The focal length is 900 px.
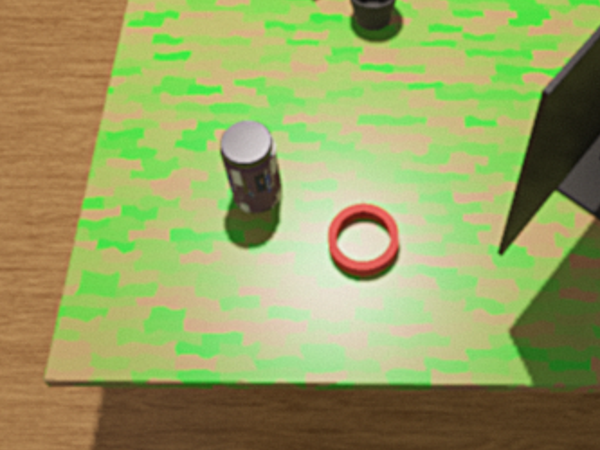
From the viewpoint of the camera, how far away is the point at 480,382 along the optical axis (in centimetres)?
119.7

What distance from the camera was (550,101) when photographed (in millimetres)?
825

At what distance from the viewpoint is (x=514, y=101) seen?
137.9 cm

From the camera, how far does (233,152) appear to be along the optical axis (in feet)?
3.958

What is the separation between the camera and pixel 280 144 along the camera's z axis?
1.376 metres

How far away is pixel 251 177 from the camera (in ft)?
4.022

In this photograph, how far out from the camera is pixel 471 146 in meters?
1.350

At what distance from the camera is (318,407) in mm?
1888
